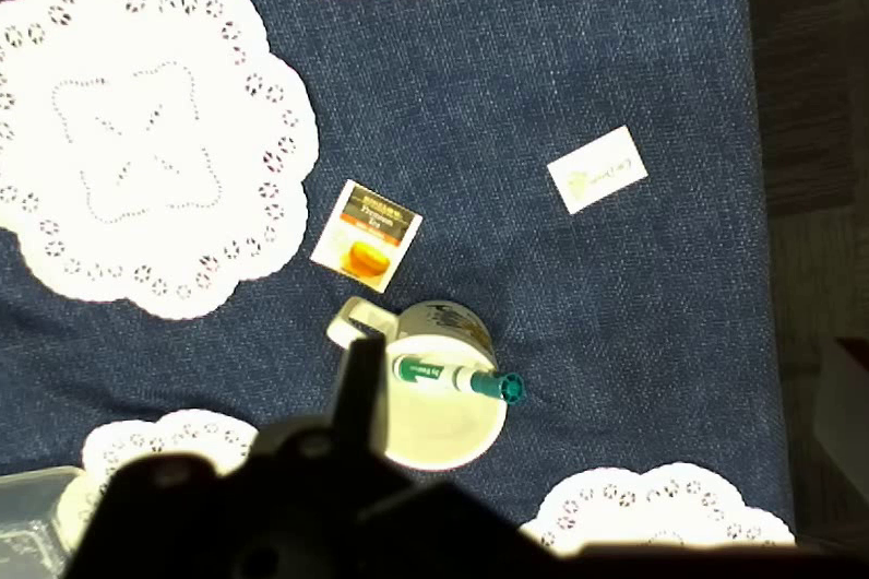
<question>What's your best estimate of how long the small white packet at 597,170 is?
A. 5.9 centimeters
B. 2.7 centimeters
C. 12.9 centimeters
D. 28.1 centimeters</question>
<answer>A</answer>
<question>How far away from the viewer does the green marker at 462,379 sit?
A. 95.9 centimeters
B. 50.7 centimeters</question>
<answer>B</answer>
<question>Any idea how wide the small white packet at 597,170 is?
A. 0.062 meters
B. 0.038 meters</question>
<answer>B</answer>
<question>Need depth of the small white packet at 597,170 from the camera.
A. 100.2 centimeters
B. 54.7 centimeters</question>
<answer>B</answer>
